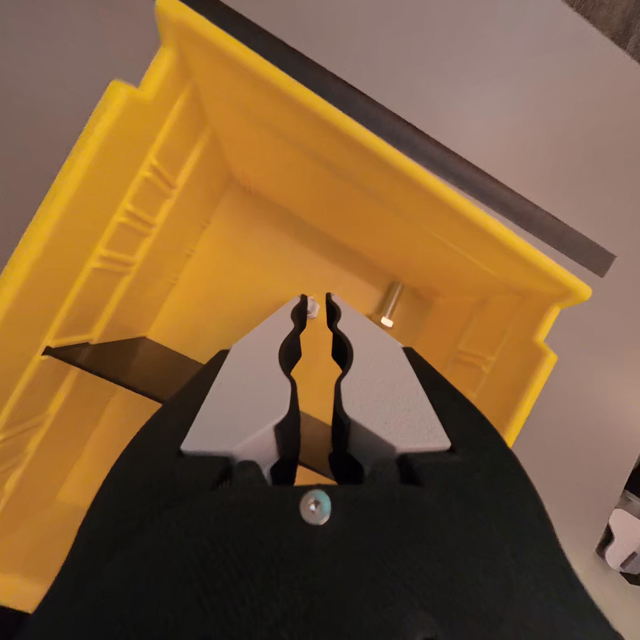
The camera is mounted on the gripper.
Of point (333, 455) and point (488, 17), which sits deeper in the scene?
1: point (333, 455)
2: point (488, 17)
2
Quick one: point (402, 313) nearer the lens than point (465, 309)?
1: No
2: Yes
1
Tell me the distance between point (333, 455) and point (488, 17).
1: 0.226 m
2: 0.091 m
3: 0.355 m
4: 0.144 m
3
